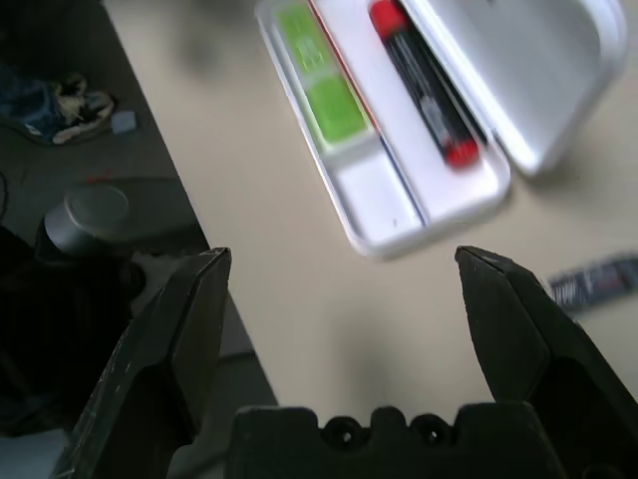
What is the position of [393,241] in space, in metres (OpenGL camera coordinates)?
(0.041, -0.001, -0.201)

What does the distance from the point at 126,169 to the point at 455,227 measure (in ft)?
4.123

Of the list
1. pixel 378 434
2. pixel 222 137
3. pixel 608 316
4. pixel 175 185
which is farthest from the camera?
pixel 175 185

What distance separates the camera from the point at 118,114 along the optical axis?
129.9cm

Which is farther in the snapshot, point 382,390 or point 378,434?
point 382,390

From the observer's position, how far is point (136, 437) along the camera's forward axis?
71mm

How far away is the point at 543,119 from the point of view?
0.170 m

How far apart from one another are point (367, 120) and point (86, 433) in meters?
0.203

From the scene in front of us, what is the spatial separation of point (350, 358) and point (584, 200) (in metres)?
0.138

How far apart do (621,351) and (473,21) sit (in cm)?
16.6

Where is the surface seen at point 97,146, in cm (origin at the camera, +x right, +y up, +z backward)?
(-72.0, 31.3, -130.4)

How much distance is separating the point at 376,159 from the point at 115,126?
4.297 ft

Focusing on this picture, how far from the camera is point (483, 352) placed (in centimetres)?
10.2

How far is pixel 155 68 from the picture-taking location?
28.8cm

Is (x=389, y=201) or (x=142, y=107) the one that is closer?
(x=389, y=201)

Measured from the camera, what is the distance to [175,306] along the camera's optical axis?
88 mm

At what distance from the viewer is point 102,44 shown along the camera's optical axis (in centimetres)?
144.0

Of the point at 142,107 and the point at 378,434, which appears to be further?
the point at 142,107

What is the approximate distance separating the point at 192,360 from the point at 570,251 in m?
0.178

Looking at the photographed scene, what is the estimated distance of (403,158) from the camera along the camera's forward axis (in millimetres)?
215

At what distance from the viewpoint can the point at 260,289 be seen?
0.217 meters

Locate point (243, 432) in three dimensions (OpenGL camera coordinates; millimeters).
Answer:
(-11, -30, -61)

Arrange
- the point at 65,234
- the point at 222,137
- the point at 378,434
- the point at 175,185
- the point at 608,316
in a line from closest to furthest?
the point at 378,434, the point at 608,316, the point at 222,137, the point at 65,234, the point at 175,185
